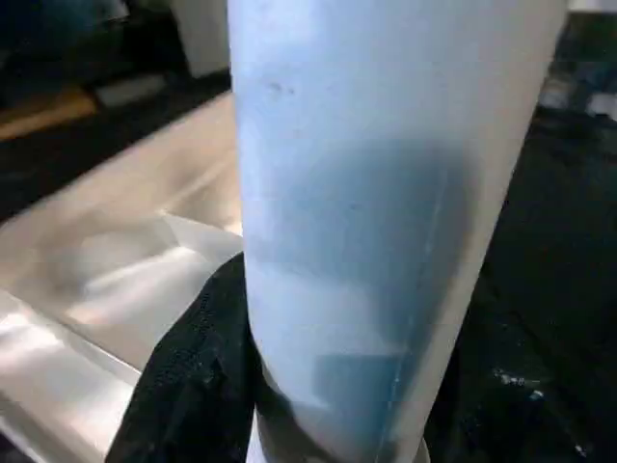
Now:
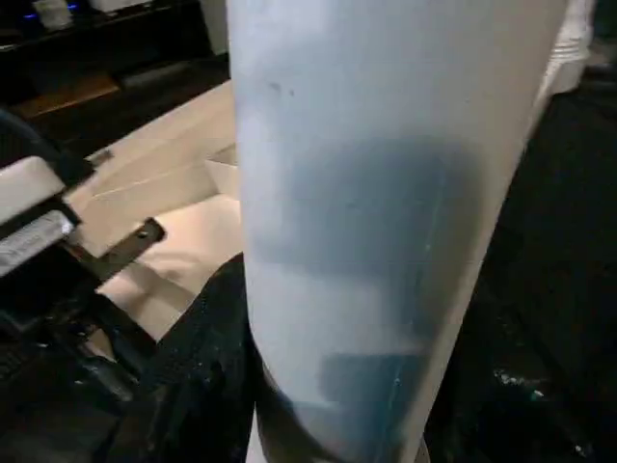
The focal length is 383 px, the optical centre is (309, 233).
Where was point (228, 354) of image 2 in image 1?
on the gripper
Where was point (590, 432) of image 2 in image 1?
on the gripper
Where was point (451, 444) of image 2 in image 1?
on the gripper
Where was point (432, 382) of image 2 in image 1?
on the gripper
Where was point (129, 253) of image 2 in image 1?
moved
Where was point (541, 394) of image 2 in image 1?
on the gripper
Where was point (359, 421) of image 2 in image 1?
moved
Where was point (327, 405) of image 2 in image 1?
moved
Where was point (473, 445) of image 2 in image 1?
on the gripper
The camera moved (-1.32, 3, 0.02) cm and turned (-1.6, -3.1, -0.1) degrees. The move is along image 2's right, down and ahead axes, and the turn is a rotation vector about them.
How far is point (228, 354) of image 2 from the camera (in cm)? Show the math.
In image 1: it moves with the camera, so can't triangulate
Estimated depth: about 6.7 cm
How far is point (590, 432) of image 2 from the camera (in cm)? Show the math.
In image 1: it moves with the camera, so can't triangulate
Estimated depth: about 5.1 cm
